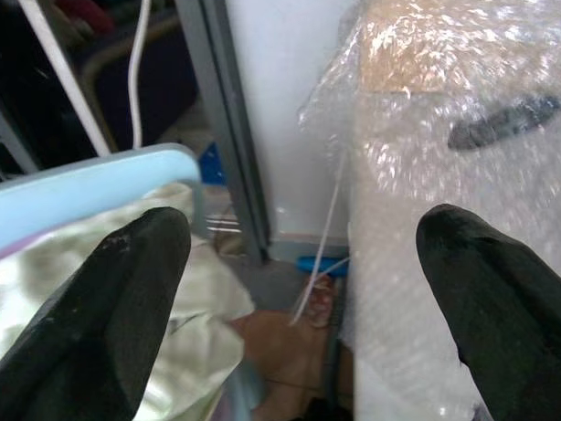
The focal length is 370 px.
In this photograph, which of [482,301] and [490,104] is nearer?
[482,301]

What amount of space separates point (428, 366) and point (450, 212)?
0.26 m

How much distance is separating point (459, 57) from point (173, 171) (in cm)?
38.5

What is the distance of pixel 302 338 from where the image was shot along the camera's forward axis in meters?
0.97

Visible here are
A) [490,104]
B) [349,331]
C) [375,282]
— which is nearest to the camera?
[490,104]

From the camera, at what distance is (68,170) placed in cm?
47.6

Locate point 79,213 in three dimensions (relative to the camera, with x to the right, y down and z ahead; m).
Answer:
(-0.266, 0.003, 0.494)

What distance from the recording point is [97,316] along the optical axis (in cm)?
5.9

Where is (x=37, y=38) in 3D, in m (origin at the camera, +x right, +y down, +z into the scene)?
(-0.661, -0.468, 1.011)

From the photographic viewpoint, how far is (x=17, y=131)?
1.11m

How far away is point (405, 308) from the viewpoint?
29.1 centimetres

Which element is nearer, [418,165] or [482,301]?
[482,301]

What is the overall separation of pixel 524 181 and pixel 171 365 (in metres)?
0.29

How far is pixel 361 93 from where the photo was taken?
22.1cm

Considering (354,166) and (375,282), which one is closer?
(354,166)

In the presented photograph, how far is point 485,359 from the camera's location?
75 mm

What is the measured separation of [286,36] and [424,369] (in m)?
0.68

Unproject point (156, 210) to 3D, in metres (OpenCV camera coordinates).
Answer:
(-0.032, 0.000, 0.095)

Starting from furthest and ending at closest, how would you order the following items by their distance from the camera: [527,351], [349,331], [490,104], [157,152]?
[157,152] → [349,331] → [490,104] → [527,351]

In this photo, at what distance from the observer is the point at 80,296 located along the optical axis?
2.44 inches

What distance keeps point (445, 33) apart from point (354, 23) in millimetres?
50

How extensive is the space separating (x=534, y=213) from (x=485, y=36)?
0.10m

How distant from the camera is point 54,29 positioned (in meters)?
0.97
